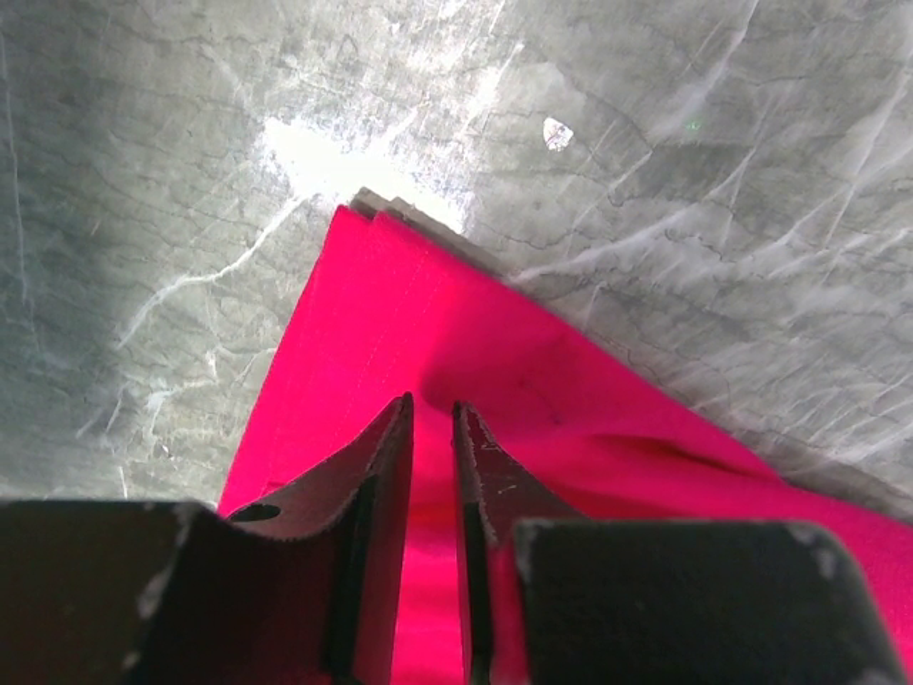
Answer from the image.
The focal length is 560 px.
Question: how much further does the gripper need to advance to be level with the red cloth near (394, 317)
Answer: 2.4 cm

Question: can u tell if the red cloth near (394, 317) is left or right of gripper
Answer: left

